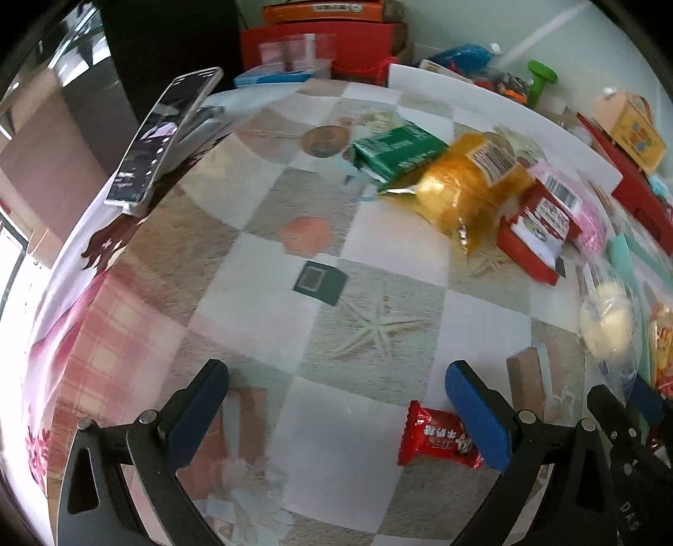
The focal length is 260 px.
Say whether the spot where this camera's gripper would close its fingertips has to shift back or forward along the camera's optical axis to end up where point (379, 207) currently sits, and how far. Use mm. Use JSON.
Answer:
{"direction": "forward", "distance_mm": 27}

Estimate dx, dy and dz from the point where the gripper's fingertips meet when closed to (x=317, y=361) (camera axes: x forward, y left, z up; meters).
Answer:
(-0.013, 0.008, 0.001)

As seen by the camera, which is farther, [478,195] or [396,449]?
[478,195]

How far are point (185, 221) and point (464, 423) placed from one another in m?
0.173

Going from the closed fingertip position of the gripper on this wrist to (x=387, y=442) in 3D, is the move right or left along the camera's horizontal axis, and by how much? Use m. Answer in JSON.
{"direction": "right", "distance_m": 0.024}

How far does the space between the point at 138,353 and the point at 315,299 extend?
0.323 ft

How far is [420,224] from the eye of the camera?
15.1 centimetres

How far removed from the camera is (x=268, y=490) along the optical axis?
9.0 cm

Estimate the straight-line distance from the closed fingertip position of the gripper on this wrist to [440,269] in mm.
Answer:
76

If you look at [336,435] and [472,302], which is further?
[472,302]

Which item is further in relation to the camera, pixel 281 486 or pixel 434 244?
pixel 434 244

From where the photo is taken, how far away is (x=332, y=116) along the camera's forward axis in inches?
8.21

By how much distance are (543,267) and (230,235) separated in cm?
19.3

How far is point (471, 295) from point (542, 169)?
5.79 inches

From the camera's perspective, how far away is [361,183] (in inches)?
6.56

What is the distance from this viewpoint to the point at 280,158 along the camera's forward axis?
178 millimetres

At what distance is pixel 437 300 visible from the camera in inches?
5.10

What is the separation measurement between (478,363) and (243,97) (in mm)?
378

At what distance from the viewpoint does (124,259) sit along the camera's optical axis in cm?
9.7

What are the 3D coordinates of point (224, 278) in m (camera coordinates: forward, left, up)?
(0.133, 0.061, 0.006)

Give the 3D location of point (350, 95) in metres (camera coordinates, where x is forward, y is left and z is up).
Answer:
(0.226, -0.016, 0.213)

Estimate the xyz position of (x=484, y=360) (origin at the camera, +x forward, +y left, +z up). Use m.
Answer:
(0.114, -0.077, -0.037)

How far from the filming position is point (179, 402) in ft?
0.235

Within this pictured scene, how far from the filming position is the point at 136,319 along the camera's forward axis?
0.335ft

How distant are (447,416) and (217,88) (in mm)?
527
